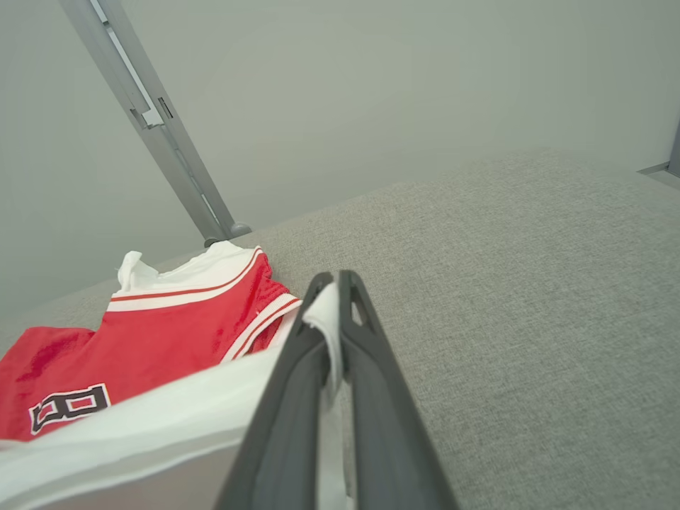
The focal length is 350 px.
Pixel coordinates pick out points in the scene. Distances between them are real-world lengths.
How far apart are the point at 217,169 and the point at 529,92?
59.6 centimetres

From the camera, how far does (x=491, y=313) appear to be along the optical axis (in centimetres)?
21.7

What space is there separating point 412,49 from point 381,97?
8.8 centimetres

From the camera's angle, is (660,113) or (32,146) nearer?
(32,146)

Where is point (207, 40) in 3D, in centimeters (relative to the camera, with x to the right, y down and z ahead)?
(-20.8, -33.8, 53.0)

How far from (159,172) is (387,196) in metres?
0.462

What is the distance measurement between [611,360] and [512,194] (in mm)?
177

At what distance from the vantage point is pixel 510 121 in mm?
676

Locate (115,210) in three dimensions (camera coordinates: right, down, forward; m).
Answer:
(-0.434, -0.086, 0.648)

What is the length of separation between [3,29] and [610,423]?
81.1 centimetres

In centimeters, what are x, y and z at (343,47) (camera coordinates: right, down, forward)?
(0.6, -34.0, 56.5)

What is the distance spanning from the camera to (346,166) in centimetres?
67.9

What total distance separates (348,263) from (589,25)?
2.162 feet

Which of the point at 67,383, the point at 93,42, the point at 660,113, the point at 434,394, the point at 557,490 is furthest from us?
the point at 660,113

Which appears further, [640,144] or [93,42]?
[640,144]

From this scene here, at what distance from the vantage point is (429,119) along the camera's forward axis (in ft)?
2.137

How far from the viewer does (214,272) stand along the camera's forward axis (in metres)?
0.313

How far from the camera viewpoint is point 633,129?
721 mm

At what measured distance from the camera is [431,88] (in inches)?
24.46

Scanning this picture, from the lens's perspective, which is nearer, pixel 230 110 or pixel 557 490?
pixel 557 490

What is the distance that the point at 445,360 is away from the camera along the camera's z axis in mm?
199

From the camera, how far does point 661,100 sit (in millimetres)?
694

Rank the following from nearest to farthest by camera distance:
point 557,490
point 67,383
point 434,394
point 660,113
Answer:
1. point 557,490
2. point 434,394
3. point 67,383
4. point 660,113
